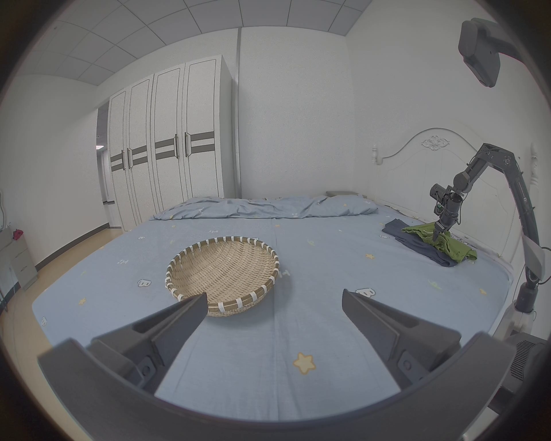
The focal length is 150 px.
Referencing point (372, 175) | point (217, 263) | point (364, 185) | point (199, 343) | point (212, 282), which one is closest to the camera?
point (199, 343)

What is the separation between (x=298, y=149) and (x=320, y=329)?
188.2cm

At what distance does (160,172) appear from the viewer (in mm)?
1247

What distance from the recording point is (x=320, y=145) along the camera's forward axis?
1747mm

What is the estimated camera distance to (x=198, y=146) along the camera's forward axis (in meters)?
1.21

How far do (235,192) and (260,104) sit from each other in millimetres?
1153

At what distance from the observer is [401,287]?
1.016ft

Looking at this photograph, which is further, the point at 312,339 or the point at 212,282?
the point at 212,282

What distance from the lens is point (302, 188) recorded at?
1.90 m

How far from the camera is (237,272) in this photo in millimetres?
411

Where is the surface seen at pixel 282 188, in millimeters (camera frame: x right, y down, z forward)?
(95, -425, 1893)

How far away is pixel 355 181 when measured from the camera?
72.94 inches

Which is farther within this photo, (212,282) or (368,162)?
(368,162)

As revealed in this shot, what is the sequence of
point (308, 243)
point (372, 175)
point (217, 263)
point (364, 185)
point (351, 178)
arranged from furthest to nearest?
point (351, 178)
point (364, 185)
point (372, 175)
point (308, 243)
point (217, 263)

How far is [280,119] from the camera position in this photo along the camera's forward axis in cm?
162.1

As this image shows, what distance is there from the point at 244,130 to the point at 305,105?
2.739 ft

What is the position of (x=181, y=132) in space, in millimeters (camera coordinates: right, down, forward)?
(-893, -844, 1148)

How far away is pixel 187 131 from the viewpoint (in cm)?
115.1

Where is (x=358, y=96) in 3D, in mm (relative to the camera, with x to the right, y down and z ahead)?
(1051, -1591, 1394)

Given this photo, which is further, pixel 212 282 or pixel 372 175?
pixel 372 175

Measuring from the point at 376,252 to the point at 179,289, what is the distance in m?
0.64

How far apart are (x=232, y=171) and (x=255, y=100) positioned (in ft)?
3.07

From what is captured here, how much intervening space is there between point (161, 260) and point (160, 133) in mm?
1417
